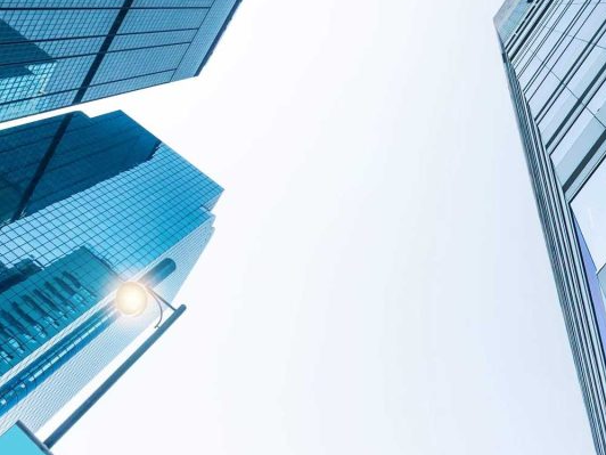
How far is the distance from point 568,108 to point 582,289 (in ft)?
19.9

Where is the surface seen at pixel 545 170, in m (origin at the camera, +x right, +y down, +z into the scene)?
(9.57, -2.27, 24.50)

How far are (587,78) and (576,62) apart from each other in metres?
2.41

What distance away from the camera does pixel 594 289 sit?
56.1 ft

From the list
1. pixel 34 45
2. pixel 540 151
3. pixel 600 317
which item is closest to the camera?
pixel 600 317

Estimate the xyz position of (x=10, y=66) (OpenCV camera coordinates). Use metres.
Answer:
(-33.83, -18.66, 71.59)

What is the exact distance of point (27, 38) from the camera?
69.0m

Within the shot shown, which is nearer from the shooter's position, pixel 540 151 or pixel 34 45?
pixel 540 151

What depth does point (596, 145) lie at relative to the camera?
17.4 m

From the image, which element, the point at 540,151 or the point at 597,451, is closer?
the point at 540,151

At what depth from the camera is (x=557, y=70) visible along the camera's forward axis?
24782mm

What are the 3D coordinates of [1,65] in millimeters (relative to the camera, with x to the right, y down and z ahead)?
(-34103, -18369, 69987)

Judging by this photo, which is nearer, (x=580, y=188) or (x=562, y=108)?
(x=580, y=188)

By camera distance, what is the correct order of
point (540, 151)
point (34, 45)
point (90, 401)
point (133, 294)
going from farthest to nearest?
1. point (34, 45)
2. point (90, 401)
3. point (540, 151)
4. point (133, 294)

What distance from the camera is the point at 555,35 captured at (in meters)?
28.3

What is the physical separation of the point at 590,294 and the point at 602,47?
8159 millimetres

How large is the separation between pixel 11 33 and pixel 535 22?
54.6m

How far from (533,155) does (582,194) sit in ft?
39.7

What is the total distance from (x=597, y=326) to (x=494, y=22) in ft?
139

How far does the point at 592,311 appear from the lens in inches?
742

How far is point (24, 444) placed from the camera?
7691 centimetres

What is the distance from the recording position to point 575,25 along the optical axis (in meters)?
25.4

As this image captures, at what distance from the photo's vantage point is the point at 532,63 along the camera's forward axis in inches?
1216
